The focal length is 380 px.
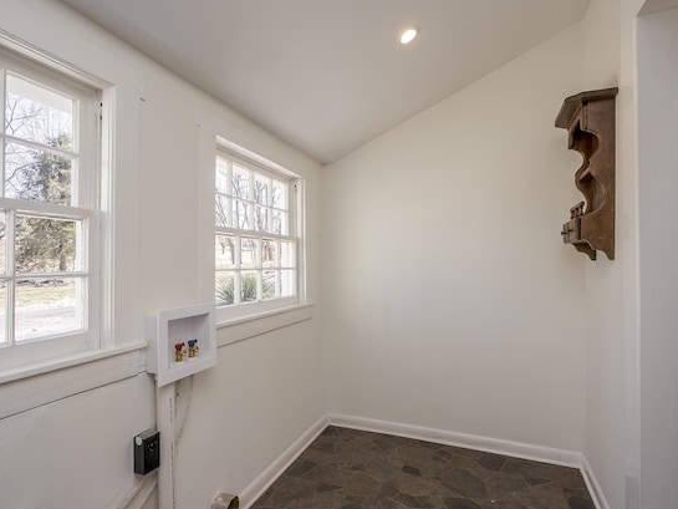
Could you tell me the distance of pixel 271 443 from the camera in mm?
2311

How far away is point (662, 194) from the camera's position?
1467 millimetres

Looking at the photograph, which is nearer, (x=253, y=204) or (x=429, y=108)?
(x=253, y=204)

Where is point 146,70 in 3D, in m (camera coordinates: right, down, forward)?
(-0.78, -0.74, 1.49)

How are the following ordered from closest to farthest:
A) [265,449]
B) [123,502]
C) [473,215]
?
[123,502]
[265,449]
[473,215]

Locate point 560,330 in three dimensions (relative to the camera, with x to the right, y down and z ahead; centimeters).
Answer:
(145, 50, 254)

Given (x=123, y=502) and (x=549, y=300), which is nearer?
(x=123, y=502)

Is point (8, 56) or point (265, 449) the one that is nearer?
point (8, 56)

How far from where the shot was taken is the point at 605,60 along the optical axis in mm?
2028

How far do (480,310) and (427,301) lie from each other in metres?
0.37

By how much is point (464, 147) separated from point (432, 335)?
1.38 meters

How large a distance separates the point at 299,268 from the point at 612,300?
1893mm

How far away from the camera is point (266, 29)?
1604 millimetres

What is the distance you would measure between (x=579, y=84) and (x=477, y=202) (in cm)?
94

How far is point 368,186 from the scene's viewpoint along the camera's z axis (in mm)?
3004

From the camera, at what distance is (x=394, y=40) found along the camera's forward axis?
1.98 metres

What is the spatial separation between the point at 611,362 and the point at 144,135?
2382mm

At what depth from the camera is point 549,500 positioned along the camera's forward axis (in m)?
2.14

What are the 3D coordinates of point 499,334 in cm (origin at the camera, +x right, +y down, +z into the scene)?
(111, 55, 266)

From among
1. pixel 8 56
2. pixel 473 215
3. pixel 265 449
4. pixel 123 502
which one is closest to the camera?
pixel 8 56

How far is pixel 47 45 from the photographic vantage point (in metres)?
1.12

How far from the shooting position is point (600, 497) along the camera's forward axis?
6.80 ft

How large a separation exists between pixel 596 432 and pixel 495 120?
2027 mm
